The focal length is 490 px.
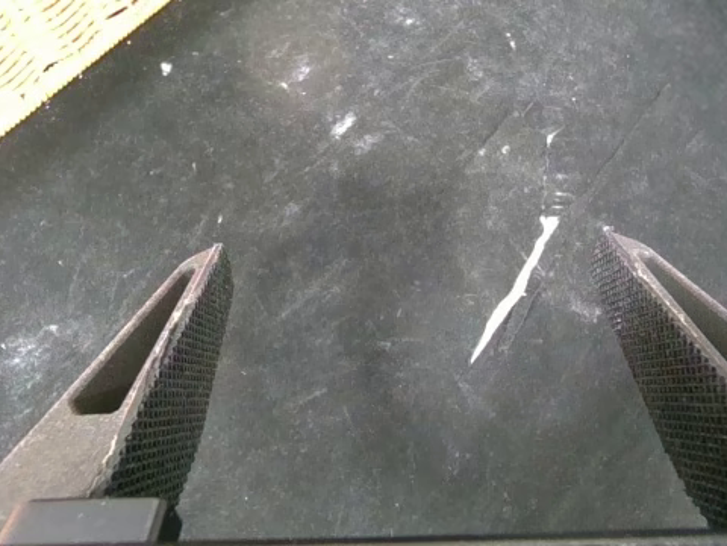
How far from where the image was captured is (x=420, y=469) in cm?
20.8

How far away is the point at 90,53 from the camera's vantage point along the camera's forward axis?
0.228m

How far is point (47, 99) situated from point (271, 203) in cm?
11.5

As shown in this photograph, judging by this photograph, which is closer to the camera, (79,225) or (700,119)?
(79,225)

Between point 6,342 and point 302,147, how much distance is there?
0.151 metres

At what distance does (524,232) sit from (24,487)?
21.7cm

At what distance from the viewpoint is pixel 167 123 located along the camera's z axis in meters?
0.231

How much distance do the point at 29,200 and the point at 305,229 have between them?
4.80 inches

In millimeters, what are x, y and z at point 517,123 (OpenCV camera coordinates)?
(79, -76, 248)

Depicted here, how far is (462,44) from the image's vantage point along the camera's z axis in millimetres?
255

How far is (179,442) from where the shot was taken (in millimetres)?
84

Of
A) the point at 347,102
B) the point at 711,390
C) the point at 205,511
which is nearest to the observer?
the point at 711,390

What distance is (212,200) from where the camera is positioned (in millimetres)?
225

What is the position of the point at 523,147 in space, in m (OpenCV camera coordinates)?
(0.081, -0.063, 0.246)

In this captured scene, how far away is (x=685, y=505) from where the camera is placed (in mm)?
217

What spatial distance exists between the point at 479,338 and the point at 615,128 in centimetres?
13.7

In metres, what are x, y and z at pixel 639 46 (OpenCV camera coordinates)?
(0.154, -0.126, 0.267)

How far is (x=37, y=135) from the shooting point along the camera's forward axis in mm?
224

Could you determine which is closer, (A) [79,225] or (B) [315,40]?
(A) [79,225]

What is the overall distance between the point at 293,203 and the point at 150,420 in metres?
0.163

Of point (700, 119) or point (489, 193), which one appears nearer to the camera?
point (489, 193)

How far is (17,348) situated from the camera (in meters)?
0.204

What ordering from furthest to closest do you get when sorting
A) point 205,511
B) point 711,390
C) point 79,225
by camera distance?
point 79,225
point 205,511
point 711,390
